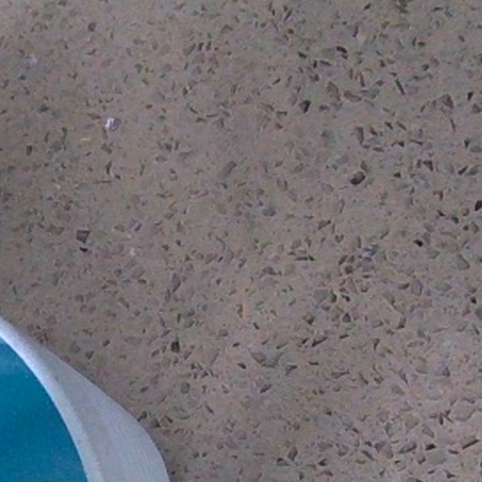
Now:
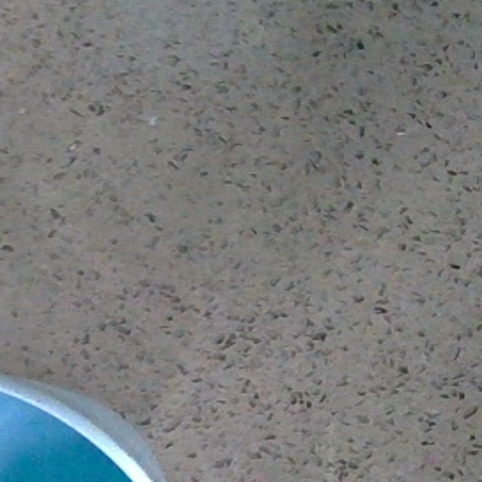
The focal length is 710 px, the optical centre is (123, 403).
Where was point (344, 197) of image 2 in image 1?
out of view
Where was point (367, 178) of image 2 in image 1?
out of view
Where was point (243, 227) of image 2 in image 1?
out of view
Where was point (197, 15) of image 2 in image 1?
out of view
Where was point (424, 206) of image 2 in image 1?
out of view
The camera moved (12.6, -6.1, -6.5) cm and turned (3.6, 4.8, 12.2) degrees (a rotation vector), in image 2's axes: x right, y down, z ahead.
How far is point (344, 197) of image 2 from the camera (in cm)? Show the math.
In image 1: out of view, so can't triangulate
Depth ≈ 19.5 cm
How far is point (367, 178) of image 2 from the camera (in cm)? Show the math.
In image 1: out of view, so can't triangulate
Depth ≈ 19.4 cm
